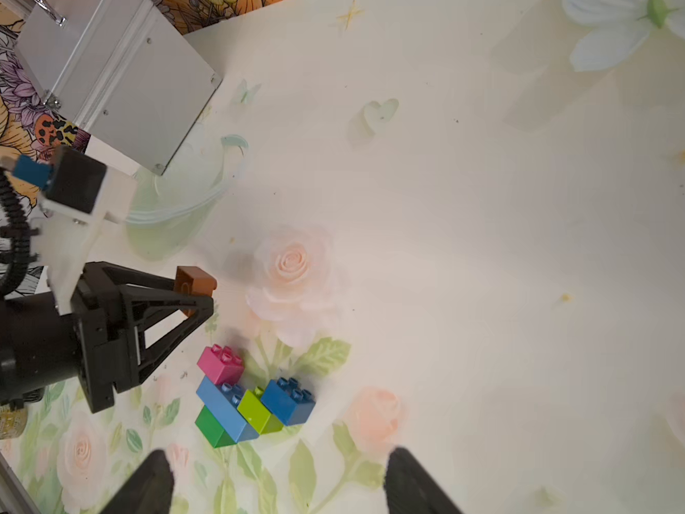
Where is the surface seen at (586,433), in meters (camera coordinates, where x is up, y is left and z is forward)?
(-0.101, -0.145, 0.243)

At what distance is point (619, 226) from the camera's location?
26.9cm

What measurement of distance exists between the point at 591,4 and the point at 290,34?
0.304 m

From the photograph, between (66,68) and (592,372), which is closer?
(592,372)

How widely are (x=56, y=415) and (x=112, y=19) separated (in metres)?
0.504

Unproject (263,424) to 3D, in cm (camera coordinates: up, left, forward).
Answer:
(-13.1, 6.7, 28.1)

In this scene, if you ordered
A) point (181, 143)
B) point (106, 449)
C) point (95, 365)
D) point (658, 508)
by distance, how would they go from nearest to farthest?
point (95, 365) < point (658, 508) < point (106, 449) < point (181, 143)

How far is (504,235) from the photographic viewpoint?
0.957ft

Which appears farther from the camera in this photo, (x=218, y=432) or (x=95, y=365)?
(x=218, y=432)

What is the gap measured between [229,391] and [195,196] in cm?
25.3

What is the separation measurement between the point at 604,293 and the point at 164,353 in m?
0.310

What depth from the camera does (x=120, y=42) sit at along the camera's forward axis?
36.1 centimetres

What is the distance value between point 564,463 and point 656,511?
41 mm

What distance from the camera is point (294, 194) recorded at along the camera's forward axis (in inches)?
14.92

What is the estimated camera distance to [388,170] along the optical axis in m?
0.345

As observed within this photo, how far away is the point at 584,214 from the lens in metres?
0.278

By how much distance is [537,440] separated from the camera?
0.249m

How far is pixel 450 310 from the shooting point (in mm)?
289

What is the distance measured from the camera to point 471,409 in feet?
0.873

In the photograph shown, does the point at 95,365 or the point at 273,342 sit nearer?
the point at 95,365

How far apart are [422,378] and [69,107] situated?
45.9 cm

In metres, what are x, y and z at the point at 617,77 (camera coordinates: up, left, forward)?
(0.122, -0.195, 0.298)

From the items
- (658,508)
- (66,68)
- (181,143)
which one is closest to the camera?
(658,508)
